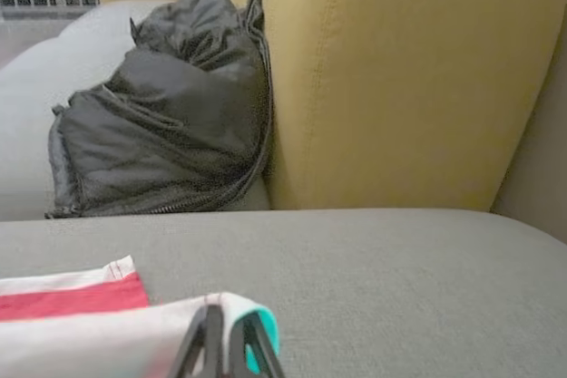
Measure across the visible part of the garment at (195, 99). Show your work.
Physical size: about 26.9 cm
Opposite edges: (69, 105), (269, 96)
Size in the image = sqrt((269 - 69)^2 + (105 - 96)^2) = 200 px
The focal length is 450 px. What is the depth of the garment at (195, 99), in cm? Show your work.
Distance = focal length * physical size / size in the image = 450 * 26.9 / 200 = 60.5 cm
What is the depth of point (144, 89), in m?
0.593
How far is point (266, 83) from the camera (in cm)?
63.3
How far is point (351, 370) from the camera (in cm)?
27.8
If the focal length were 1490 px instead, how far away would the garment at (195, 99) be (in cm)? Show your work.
Distance = focal length * physical size / size in the image = 1490 * 26.9 / 200 = 200.4 cm
